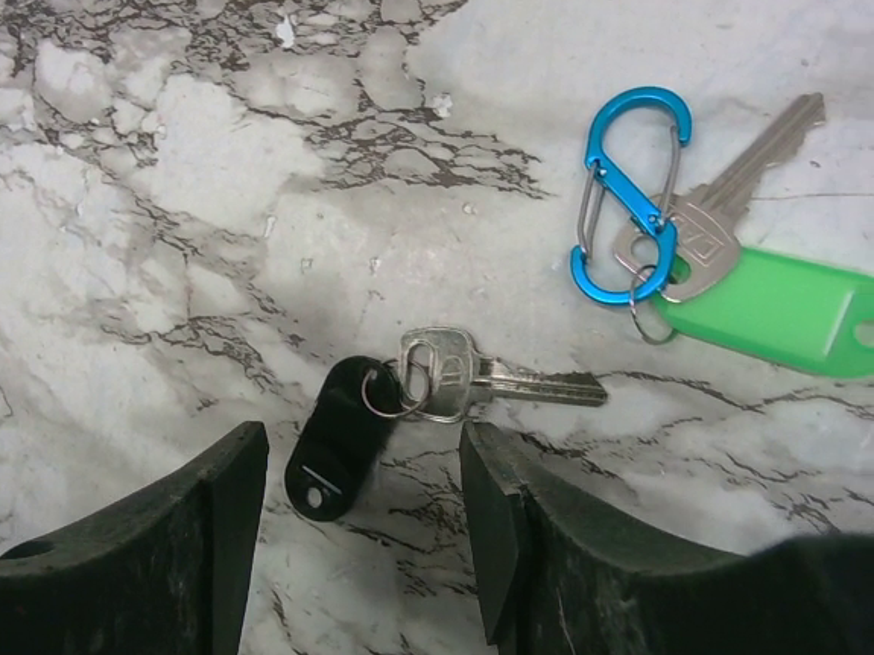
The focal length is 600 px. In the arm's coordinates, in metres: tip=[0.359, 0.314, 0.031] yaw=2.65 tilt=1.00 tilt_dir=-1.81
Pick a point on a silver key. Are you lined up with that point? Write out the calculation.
Silver key: at (467, 379)
Spot straight below the gripper: (376, 431)
Gap right in the image ≈ 0.025 m
Gap up in the image ≈ 0.013 m
Image right, in the arm's axes = (cos(yaw), sin(yaw)) = (cos(2.65), sin(2.65)) = (-0.882, 0.472)
Image up, in the arm's axes = (-sin(yaw), cos(yaw)) = (-0.472, -0.882)
Move = gap right × image right + gap up × image up = 0.025 × (-0.882, 0.472) + 0.013 × (-0.472, -0.882) = (-0.028, 0.000) m
Goal = tip + move = (0.359, 0.314) + (-0.028, 0.000) = (0.331, 0.314) m
Length of the move = √((-0.028)² + 0.000²) = 0.028 m
Lined up (within 0.02 m)? 0.028 ≥ 0.02, so no
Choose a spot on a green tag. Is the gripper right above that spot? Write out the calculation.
Green tag: at (801, 315)
Spot straight below the gripper: (376, 431)
Gap right in the image ≈ 0.098 m
Gap up in the image ≈ 0.025 m
Image right, in the arm's axes = (cos(yaw), sin(yaw)) = (cos(2.65), sin(2.65)) = (-0.882, 0.472)
Image up, in the arm's axes = (-sin(yaw), cos(yaw)) = (-0.472, -0.882)
Move = gap right × image right + gap up × image up = 0.098 × (-0.882, 0.472) + 0.025 × (-0.472, -0.882) = (-0.098, 0.024) m
Goal = tip + move = (0.359, 0.314) + (-0.098, 0.024) = (0.261, 0.338) m
Length of the move = √((-0.098)² + 0.024²) = 0.101 m
Lined up (within 0.02 m)? 0.101 ≥ 0.02, so no
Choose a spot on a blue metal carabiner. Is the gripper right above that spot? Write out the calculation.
Blue metal carabiner: at (605, 174)
Spot straight below the gripper: (376, 431)
Gap right in the image ≈ 0.060 m
Gap up in the image ≈ 0.060 m
Image right, in the arm's axes = (cos(yaw), sin(yaw)) = (cos(2.65), sin(2.65)) = (-0.882, 0.472)
Image up, in the arm's axes = (-sin(yaw), cos(yaw)) = (-0.472, -0.882)
Move = gap right × image right + gap up × image up = 0.060 × (-0.882, 0.472) + 0.060 × (-0.472, -0.882) = (-0.081, -0.025) m
Goal = tip + move = (0.359, 0.314) + (-0.081, -0.025) = (0.278, 0.289) m
Length of the move = √((-0.081)² + (-0.025)²) = 0.085 m
Lined up (within 0.02 m)? 0.085 ≥ 0.02, so no
